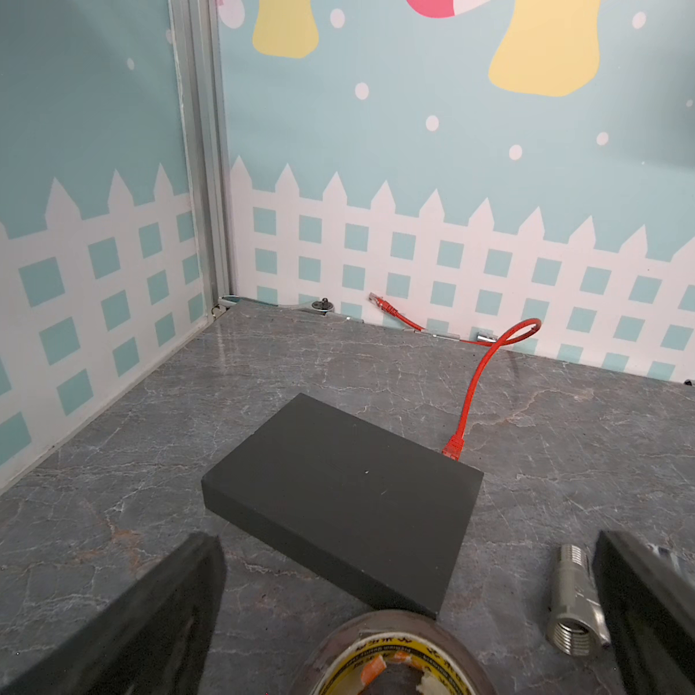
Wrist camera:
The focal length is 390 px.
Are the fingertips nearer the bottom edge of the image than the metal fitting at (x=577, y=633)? No.
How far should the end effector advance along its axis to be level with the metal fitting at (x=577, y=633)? It's 5 cm.
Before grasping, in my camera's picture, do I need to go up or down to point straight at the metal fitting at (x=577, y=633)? Head down to aim at the metal fitting at (x=577, y=633).
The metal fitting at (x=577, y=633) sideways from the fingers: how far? Roughly 9 cm right.
